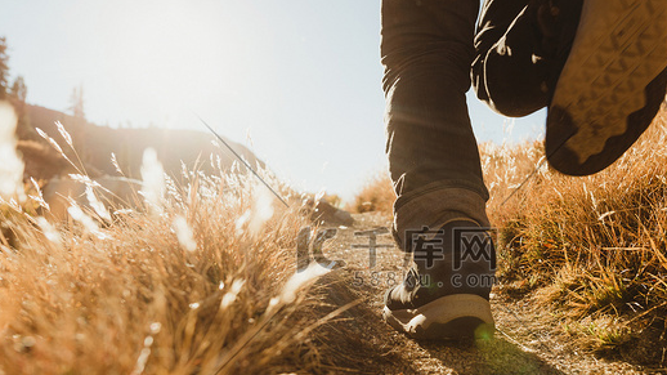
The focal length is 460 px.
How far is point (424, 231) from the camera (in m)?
0.46
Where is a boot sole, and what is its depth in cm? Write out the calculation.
Location: (444, 318)
Opposite edges: (385, 321), (491, 316)
Size in pixels = sqrt((491 - 385)^2 + (321 - 316)^2) = 106 px
Actual size ≈ 10.4 cm
Depth = focal length * actual size / size in pixels = 460 * 10.4 / 106 = 45.1 cm
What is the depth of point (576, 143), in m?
0.46
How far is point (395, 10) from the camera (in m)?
0.48
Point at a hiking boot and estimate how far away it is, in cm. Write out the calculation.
Location: (446, 285)
Opposite edges: (416, 338), (478, 226)
Size in pixels = sqrt((478 - 416)^2 + (338 - 226)^2) = 128 px
Actual size ≈ 12.6 cm
Depth = focal length * actual size / size in pixels = 460 * 12.6 / 128 = 45.3 cm
